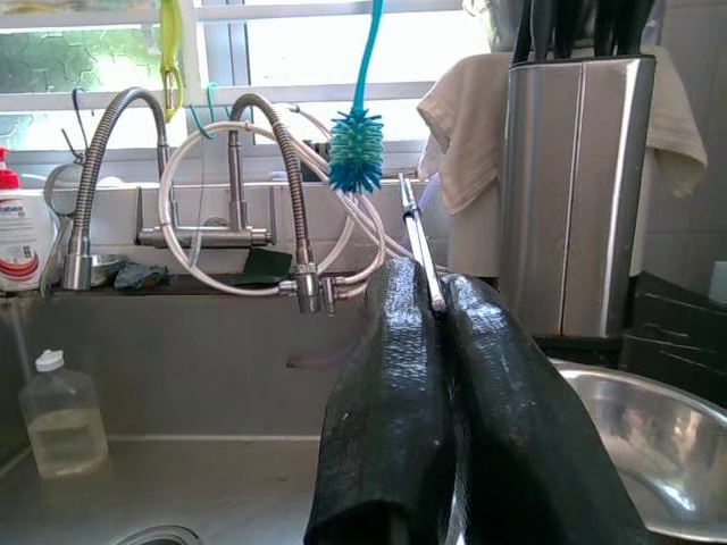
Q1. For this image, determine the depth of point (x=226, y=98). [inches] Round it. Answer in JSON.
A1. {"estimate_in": 24}

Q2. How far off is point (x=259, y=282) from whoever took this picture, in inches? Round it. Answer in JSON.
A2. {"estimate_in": 23}

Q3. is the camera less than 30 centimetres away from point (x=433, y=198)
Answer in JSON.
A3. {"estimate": false}

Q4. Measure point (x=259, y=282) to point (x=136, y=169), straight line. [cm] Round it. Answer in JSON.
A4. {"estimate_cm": 30}

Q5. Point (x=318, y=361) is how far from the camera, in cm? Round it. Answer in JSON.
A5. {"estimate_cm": 61}

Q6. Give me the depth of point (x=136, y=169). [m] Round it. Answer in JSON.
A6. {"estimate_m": 0.71}

